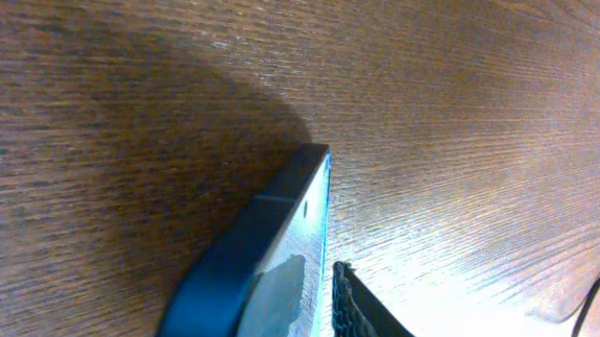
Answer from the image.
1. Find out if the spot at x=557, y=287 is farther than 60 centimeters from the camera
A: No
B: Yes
A
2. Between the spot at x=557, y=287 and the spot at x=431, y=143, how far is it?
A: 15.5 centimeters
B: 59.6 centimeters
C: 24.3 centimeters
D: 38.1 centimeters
C
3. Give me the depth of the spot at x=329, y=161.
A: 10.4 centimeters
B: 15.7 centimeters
A
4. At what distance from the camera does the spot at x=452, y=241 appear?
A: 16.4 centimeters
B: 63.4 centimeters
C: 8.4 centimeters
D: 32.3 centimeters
A
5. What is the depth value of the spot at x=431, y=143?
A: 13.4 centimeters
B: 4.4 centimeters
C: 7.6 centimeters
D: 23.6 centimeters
A
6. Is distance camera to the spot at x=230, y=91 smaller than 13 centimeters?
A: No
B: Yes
B
